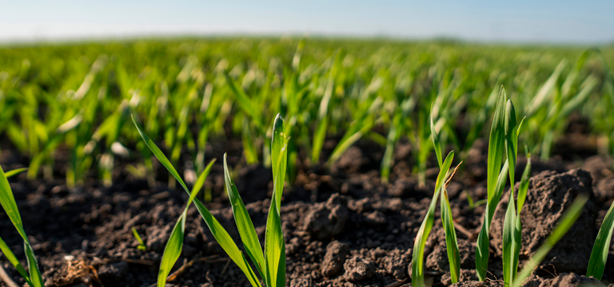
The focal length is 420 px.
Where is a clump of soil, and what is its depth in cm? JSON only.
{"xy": [548, 217], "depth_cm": 27.1}
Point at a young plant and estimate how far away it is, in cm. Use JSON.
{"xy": [493, 182], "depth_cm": 22.7}
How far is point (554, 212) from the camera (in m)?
0.27
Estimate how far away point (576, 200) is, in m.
0.26
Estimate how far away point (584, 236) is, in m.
0.27
